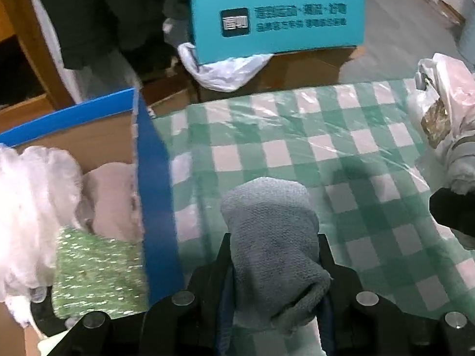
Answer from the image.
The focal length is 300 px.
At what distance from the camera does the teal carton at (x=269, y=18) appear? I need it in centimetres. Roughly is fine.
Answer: I'd say 49 centimetres.
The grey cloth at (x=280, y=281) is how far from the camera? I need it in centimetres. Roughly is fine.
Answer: It's 9 centimetres away.
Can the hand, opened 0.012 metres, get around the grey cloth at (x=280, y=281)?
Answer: no
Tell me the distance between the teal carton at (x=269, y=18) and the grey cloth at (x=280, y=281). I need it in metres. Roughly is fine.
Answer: I get 0.50 metres.
